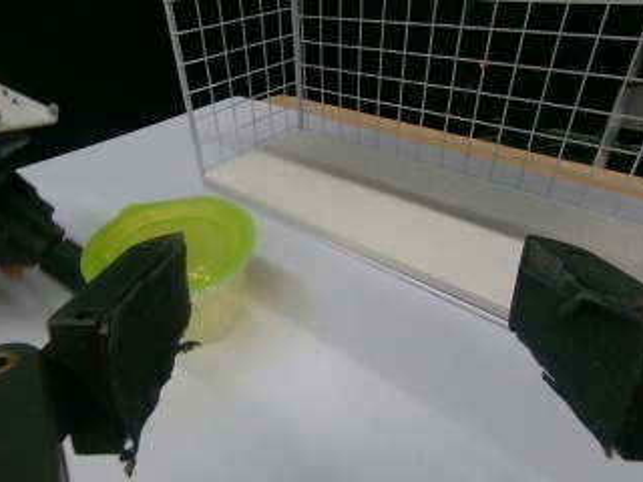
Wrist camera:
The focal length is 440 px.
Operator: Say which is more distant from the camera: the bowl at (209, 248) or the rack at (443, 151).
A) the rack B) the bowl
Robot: A
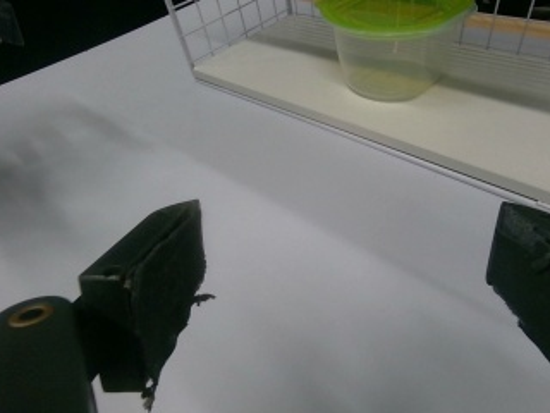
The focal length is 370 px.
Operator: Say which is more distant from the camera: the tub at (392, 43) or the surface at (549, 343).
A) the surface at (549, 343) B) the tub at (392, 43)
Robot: B
